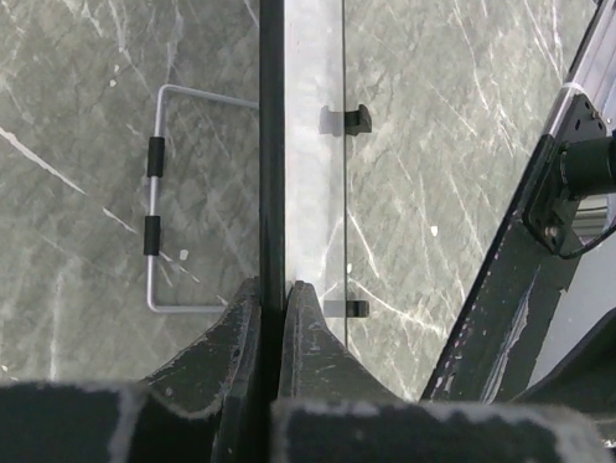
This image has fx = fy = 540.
**Question:** Depth of the point at (470, 248) from the viewer?
**Answer:** Close to 52.7cm.

**Question:** how far between the point at (82, 106) and the point at (198, 263)
**Answer:** ~12.7cm

**Question:** Which is nearest the camera out of the point at (576, 274) and the point at (82, 106)?
**Answer:** Closer: the point at (82, 106)

**Question:** Between the point at (44, 289) and the point at (198, 263), what's closest to the camera?
**Answer:** the point at (44, 289)

**Question:** Would you say the point at (604, 410) lies more than 30cm from where the camera is? Answer yes or no.
**Answer:** no

**Question:** Judging from the image, how far is the point at (470, 248) from the point at (576, 274)?
**Answer:** I'd say 18.6cm.

**Question:** The point at (275, 227) is how far from the camera?
**Answer:** Estimated at 12.3cm.

